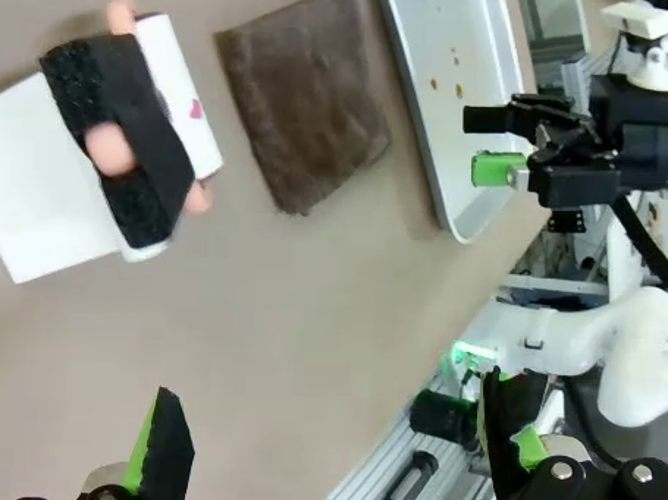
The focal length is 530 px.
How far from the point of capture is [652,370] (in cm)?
73.4

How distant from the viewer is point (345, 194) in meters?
0.51

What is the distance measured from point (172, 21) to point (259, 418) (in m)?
0.33

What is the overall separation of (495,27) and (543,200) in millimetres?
520

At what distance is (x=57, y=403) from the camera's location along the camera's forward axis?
303 millimetres

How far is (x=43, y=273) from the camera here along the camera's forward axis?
27.6cm

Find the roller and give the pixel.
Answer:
(173,103)

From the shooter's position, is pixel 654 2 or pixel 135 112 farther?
pixel 654 2

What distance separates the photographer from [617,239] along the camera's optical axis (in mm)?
1965

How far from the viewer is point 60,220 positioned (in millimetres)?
261

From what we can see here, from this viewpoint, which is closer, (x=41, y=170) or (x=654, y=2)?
(x=41, y=170)

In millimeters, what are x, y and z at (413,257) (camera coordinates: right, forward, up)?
(91, 602, -8)

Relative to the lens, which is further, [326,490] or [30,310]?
[326,490]

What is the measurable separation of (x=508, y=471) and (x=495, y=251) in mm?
707

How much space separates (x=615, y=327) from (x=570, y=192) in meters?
0.63

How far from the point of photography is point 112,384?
0.33m

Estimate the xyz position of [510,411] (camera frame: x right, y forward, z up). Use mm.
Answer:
(40, 113, -37)

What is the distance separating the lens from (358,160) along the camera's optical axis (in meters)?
0.49
